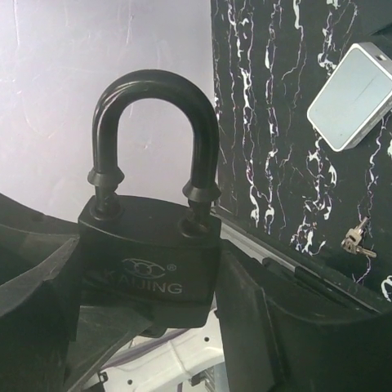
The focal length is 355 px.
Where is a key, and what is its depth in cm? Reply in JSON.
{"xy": [358, 241], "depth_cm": 43.9}
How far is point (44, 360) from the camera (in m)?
0.089
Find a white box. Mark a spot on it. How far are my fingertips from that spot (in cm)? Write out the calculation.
Where the fingertips would meet: pixel (137, 241), depth ≈ 14.9 cm
White box: pixel (358, 96), depth ≈ 37.6 cm
Forward = object depth − fingertip depth = 37.6 − 14.9 = 22.7 cm
Right of the fingertips ≈ 22.4 cm
Down from the fingertips ≈ -12.8 cm
Straight-line distance = √(forward² + right² + down²) = √(22.7² + 22.4² + (-12.8)²) = 34.4 cm
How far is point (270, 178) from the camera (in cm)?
57.4
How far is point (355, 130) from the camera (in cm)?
38.9
